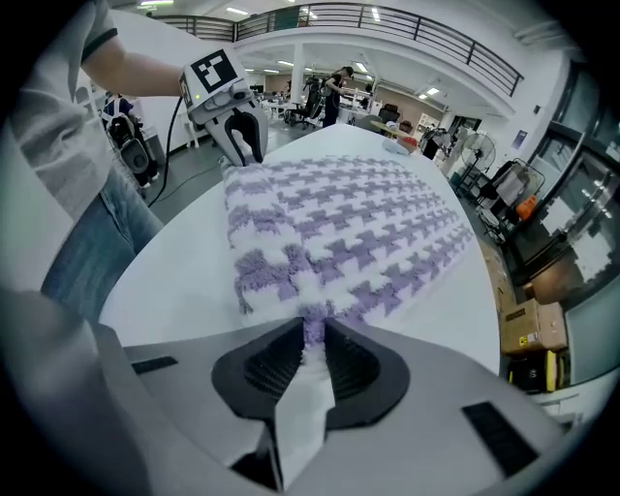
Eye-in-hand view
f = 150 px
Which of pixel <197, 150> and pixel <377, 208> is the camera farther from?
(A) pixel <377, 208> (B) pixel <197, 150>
(B)
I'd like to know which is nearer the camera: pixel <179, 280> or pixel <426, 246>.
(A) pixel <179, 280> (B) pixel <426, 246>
(A)
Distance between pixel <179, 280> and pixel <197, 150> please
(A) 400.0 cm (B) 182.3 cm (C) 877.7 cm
(A)
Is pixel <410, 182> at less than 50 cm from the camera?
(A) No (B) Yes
(B)
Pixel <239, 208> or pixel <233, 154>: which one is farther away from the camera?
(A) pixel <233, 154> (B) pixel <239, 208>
(A)
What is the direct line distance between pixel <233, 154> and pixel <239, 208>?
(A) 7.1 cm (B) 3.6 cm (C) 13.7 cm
(C)
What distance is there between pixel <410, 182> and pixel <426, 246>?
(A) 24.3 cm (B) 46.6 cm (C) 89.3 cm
(A)
